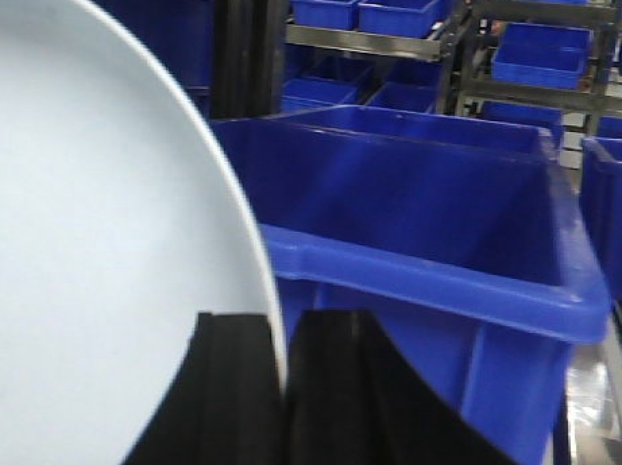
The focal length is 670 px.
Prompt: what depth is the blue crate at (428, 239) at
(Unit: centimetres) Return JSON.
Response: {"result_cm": 73.2}

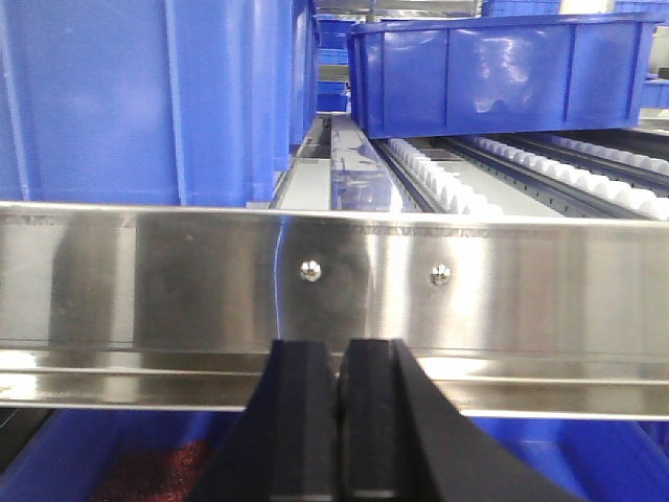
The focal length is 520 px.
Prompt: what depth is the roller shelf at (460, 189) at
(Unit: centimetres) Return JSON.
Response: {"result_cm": 36.4}

